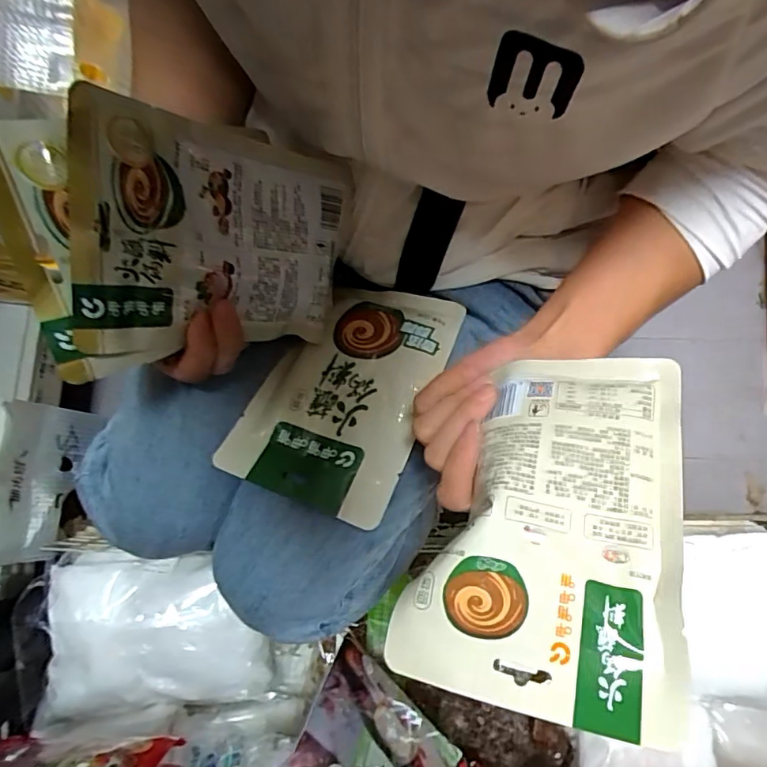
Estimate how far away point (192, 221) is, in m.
0.308
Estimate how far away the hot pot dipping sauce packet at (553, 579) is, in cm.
25.3
